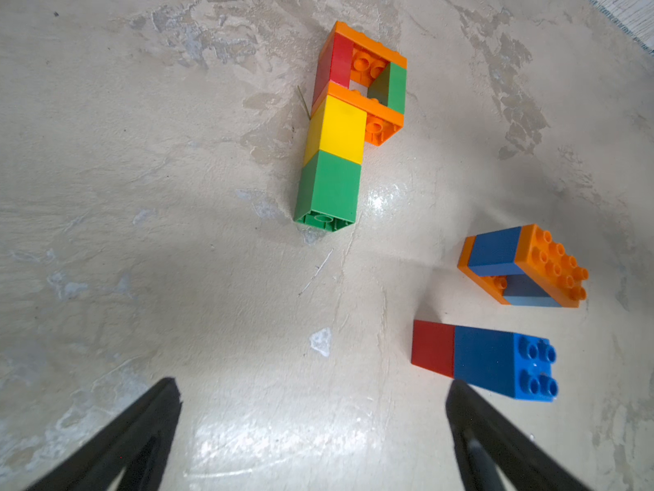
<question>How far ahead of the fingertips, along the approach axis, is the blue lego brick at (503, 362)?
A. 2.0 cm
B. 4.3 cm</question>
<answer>B.</answer>
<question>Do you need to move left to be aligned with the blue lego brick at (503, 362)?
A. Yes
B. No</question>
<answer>B.</answer>
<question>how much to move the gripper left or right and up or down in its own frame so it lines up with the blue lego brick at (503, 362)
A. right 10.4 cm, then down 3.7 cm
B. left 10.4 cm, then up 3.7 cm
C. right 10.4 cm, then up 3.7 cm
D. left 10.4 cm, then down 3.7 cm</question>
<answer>A.</answer>
